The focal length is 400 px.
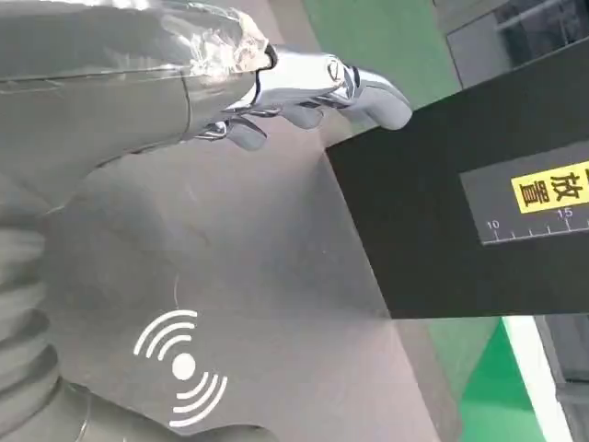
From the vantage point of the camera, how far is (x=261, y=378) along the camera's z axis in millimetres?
222

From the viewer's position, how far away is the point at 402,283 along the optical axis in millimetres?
290

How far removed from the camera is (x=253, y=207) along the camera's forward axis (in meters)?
0.238

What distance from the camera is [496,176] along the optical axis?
223mm

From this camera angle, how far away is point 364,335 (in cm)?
28.6

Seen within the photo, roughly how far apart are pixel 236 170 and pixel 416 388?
0.229 metres

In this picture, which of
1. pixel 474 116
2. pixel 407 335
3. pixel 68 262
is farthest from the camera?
pixel 407 335

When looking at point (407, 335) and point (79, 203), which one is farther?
point (407, 335)

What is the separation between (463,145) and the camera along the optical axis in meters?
0.230

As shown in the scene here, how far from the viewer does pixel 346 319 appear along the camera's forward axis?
0.277 m

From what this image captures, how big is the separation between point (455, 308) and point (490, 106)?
0.136 m

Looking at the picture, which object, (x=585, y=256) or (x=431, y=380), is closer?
(x=585, y=256)

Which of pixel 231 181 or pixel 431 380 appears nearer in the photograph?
pixel 231 181

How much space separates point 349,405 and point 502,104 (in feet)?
0.688

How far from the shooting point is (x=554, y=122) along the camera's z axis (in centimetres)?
19.6

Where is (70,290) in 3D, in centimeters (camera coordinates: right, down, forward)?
(-8.9, 2.8, 16.0)

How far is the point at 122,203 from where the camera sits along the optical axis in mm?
181

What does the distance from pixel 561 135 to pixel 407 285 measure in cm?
14.2

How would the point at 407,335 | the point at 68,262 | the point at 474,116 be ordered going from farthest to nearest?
the point at 407,335 → the point at 474,116 → the point at 68,262

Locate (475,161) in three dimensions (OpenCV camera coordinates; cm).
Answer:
(10.7, -3.5, 22.8)

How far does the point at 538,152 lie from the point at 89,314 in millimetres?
231

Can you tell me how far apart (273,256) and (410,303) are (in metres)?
0.118

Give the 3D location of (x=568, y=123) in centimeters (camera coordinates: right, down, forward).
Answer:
(13.9, -4.9, 19.2)
